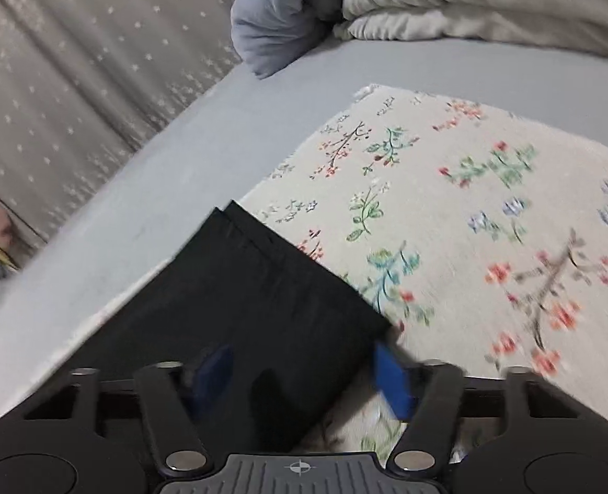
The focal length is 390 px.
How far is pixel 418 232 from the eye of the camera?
164 mm

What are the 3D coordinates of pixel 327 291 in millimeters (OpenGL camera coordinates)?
(9, -18, -155)

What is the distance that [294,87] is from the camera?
46.1 cm

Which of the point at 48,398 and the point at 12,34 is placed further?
the point at 12,34

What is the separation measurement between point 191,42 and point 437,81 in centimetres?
177.5

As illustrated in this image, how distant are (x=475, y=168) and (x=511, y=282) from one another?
68 millimetres

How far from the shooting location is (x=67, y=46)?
142.0cm

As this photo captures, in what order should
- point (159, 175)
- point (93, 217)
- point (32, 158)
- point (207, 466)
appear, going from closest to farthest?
point (207, 466) → point (159, 175) → point (93, 217) → point (32, 158)

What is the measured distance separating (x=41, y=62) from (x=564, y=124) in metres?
2.08

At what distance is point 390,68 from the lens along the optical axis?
31.8 centimetres

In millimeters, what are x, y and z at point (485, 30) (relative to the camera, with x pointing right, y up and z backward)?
(145, 174, -253)

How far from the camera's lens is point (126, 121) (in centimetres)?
169.0

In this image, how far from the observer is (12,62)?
137.4 centimetres

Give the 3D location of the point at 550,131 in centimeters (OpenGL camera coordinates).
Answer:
(11.5, 5.4, -15.1)

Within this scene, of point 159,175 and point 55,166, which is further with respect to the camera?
point 55,166

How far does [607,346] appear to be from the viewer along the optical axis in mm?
84

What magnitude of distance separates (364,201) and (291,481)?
16.7 cm

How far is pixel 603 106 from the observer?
5.55 inches

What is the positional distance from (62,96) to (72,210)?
0.62m

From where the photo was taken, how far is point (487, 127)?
0.18 m

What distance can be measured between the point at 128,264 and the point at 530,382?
0.39m

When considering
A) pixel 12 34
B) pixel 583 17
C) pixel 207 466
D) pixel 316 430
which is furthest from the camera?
pixel 12 34

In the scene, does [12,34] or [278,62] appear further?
[12,34]
